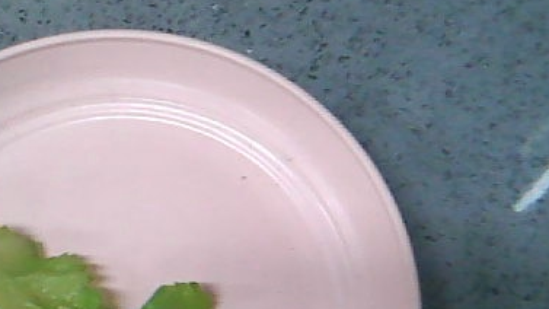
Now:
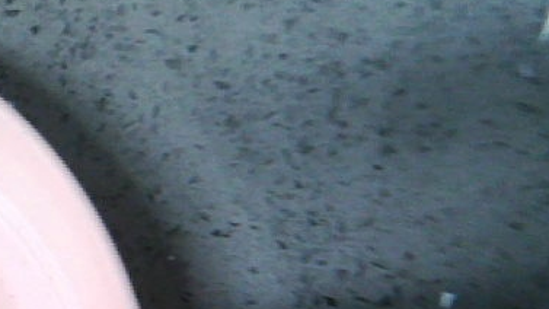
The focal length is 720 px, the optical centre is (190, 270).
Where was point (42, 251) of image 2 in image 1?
[331, 222]
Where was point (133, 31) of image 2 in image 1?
[390, 106]
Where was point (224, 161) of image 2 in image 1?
[437, 197]
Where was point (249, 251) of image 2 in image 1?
[446, 255]
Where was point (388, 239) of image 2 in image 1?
[532, 266]
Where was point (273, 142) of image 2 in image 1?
[468, 193]
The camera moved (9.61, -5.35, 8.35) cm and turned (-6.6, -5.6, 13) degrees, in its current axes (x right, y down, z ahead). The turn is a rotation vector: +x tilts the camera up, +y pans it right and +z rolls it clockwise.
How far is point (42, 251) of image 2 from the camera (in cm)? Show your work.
Same point in image 1: (331, 222)
Lens distortion: small
Corrected for the turn = (331, 222) rotated by (6.6, 5.6, -13) degrees = (384, 96)
Shift in x = 384 - 42 = 342 px
Pixels from centre = 384 - 190 = 194 px
Depth = (focal length · move right - pixels from centre · move ahead) / shift = (720 · 9.61 - 194 · 8.35) / 342 = (6919.2 - 1619.9) / 342 = 5299.3 / 342 = 15.5 cm
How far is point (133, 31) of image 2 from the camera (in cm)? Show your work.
Same point in image 1: (390, 106)
Lens distortion: small
Corrected for the turn = (390, 106) rotated by (6.6, 5.6, -13) degrees = (422, -43)
Shift in x = 422 - 133 = 289 px
Pixels from centre = 422 - 190 = 232 px
Depth = (focal length · move right - pixels from centre · move ahead) / shift = (720 · 9.61 - 232 · 8.35) / 289 = (6919.2 - 1937.2) / 289 = 4982 / 289 = 17.2 cm
